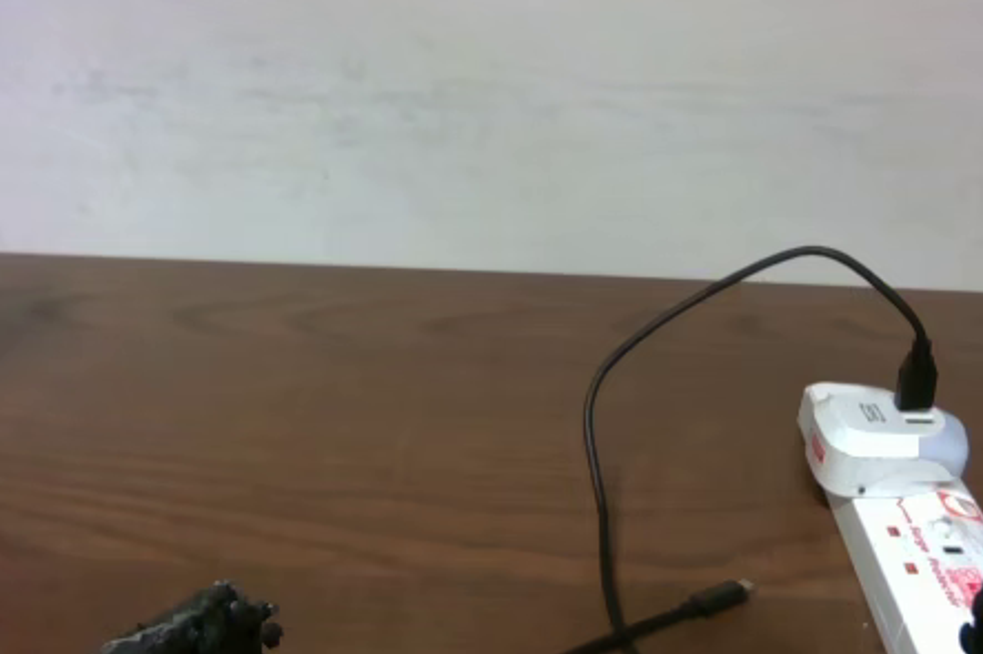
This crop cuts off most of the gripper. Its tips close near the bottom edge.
In gripper-forward terms, how far away is the black plug at pixel <917, 371> from the tips?
23.5cm
side-to-side offset of the black plug at pixel <917, 371> from fingertips
right by 15.0cm
